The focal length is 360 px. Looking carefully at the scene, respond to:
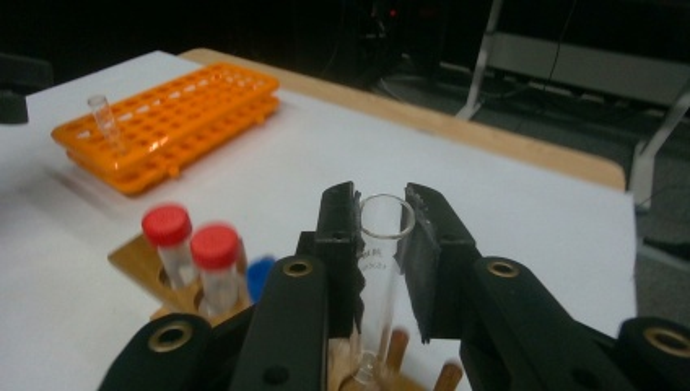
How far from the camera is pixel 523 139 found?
1.626 ft

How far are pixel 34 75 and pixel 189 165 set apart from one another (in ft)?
0.52

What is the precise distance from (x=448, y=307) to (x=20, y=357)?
1.025 ft

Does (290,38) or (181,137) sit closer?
(181,137)

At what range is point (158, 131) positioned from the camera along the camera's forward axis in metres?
0.38

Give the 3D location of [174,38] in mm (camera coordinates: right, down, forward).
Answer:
(-688, -636, 1427)

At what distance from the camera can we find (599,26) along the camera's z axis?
1550 millimetres

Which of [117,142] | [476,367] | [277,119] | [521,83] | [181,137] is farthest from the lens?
[521,83]

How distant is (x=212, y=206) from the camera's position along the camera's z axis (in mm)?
360

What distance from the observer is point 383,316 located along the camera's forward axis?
0.10 m

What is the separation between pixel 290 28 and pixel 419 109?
128.7cm

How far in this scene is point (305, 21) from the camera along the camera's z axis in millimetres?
1577

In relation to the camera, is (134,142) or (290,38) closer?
(134,142)

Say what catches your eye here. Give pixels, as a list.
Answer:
- clear glass test tube [383, 269]

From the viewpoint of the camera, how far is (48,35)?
102.9 cm

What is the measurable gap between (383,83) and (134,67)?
159.7cm

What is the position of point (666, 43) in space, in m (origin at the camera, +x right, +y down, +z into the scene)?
(1.357, -0.639, 1.484)

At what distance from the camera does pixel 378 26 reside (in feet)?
6.33
